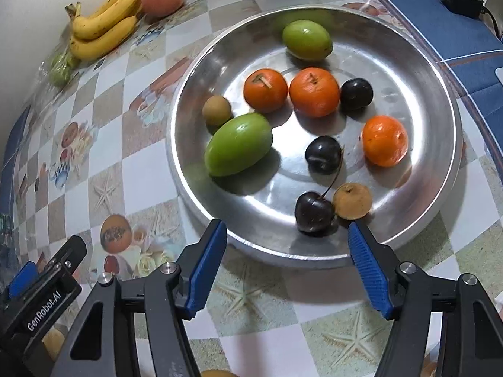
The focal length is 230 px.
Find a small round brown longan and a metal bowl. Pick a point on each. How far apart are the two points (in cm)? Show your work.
Small round brown longan: at (352, 200), depth ~ 14.2 cm
Metal bowl: at (254, 201), depth ~ 16.9 cm
Gap across the image ~ 6.6 cm
Depth gap = 16.9 - 14.2 = 2.7 cm
Straight-line distance = sqrt(gap across the image**2 + depth gap**2) = sqrt(6.6**2 + 2.7**2) = 7.1 cm
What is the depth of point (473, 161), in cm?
15.6
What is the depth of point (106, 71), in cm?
24.8
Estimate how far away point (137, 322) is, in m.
0.142
